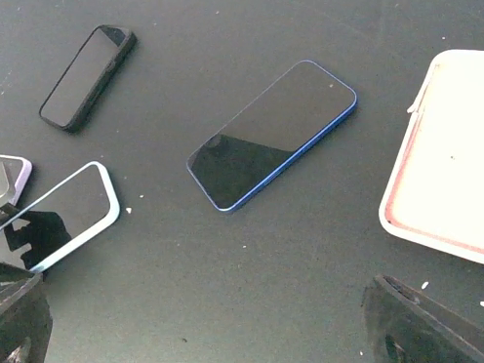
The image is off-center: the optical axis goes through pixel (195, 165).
Express the location of the dark blue-cased phone relative to the camera as a 3D vector in cm, with the axes being x right, y up, z forward.
(9.7, 5.5, 32.5)
